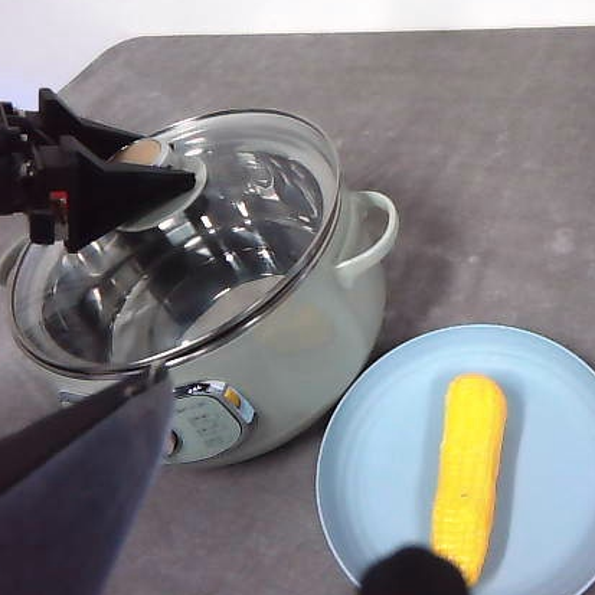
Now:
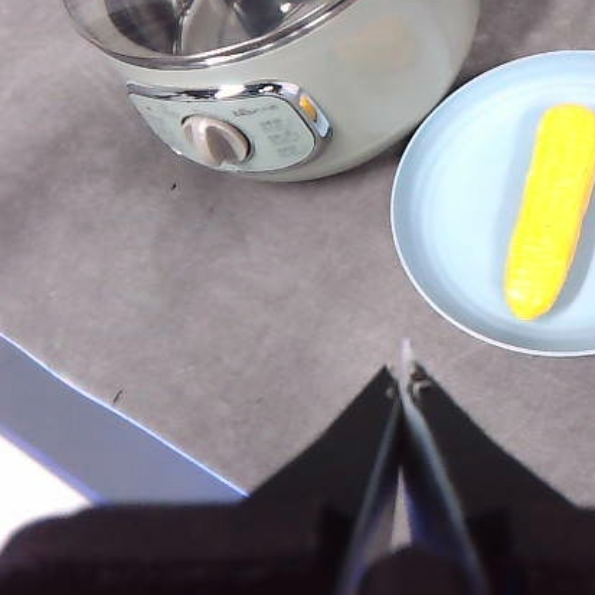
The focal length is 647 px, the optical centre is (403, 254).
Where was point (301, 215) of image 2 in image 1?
[228, 499]
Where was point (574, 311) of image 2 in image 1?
[501, 579]
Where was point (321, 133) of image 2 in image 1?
[247, 419]
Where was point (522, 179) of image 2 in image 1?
[438, 444]
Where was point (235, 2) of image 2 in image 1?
[165, 298]
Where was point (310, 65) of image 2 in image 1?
[237, 362]
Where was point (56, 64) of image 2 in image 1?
out of view
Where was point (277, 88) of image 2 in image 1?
[205, 387]
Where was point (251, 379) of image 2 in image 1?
out of view
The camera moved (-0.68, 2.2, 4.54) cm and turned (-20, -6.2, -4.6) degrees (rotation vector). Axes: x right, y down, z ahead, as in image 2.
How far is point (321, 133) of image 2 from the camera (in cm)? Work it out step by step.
Same point in image 1: (247, 419)
Lens distortion: small
Corrected for the turn = (247, 419) rotated by (20, 6.2, 4.6) degrees = (320, 179)
Disparity in y = 179 - 133 = 46 px
Pixels from centre = 179 - 254 = -75 px
Depth = (focal length * move down - pixels from centre * move ahead) / disparity = (647 * 2.2 - (-75) * 4.54) / 46 = (1423.4 - (-340.5)) / 46 = 1763.9 / 46 = 38.3 cm
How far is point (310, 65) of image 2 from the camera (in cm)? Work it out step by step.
Same point in image 1: (237, 362)
Lens distortion: small
Corrected for the turn = (237, 362) rotated by (20, 6.2, 4.6) degrees = (311, 123)
Disparity in y = 123 - 65 = 58 px
Pixels from centre = 123 - 254 = -131 px
Depth = (focal length * move down - pixels from centre * move ahead) / disparity = (647 * 2.2 - (-131) * 4.54) / 58 = (1423.4 - (-594.74)) / 58 = 2018.14 / 58 = 34.8 cm
